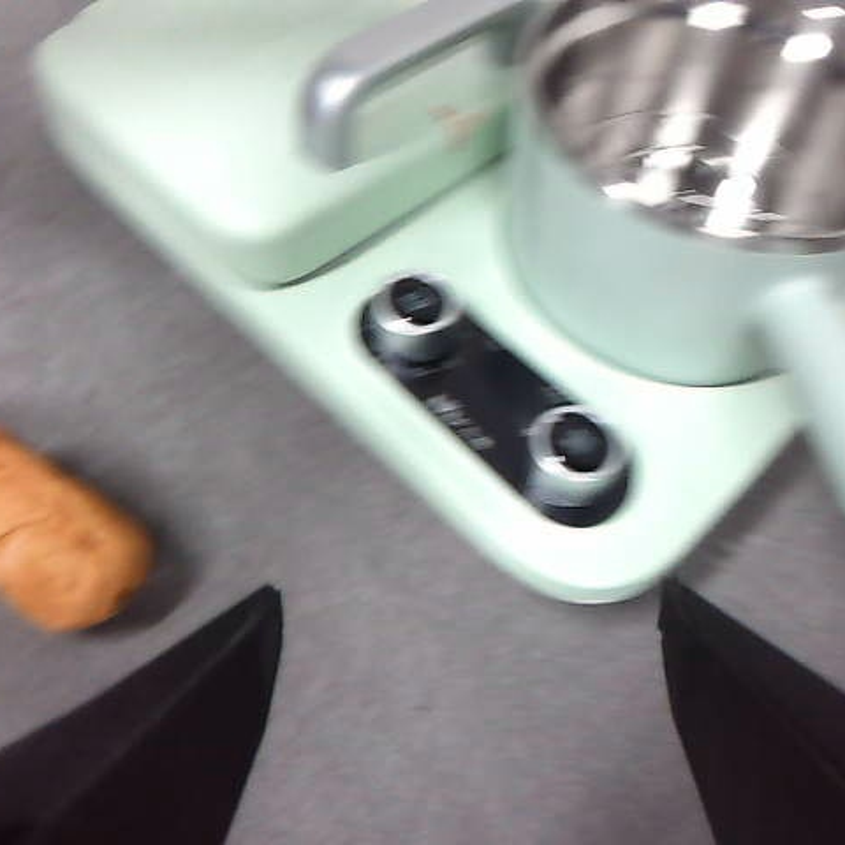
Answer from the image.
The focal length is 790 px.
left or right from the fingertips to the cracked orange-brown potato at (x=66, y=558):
Left
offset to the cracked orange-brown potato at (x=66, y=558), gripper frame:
Left by 14.2 cm, down by 7.4 cm and forward by 13.9 cm
